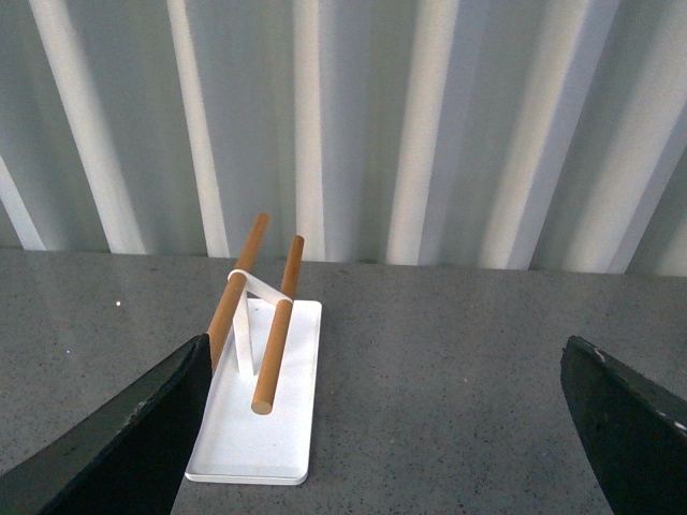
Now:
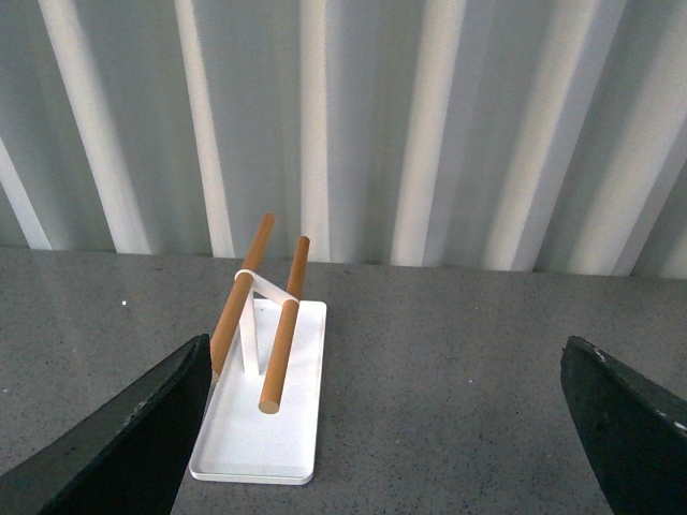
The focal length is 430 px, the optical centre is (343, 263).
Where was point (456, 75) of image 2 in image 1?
[450, 73]
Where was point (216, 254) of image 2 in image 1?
[211, 254]
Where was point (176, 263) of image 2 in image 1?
[171, 263]
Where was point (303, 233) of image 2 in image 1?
[298, 232]
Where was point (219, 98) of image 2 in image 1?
[212, 97]
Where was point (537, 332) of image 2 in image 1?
[532, 330]
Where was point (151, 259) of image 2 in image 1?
[146, 259]
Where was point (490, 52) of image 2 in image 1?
[483, 49]
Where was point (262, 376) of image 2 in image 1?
[256, 375]
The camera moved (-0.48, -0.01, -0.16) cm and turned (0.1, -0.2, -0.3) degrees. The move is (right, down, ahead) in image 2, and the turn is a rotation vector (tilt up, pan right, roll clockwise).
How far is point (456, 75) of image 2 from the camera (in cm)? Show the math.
In image 1: (450, 73)
Lens distortion: small
With the camera's turn undone = (450, 73) rotated by (-0.1, 0.2, 0.3) degrees = (453, 74)
Parallax in x = 453 − 456 = -3 px, too small to triangulate
Estimated depth ≈ 52.6 cm
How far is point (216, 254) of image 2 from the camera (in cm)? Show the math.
In image 1: (211, 254)
Lens distortion: small
With the camera's turn undone = (211, 254) rotated by (-0.1, 0.2, 0.3) degrees = (213, 254)
Parallax in x = 213 − 216 = -3 px, too small to triangulate
Estimated depth ≈ 69.4 cm
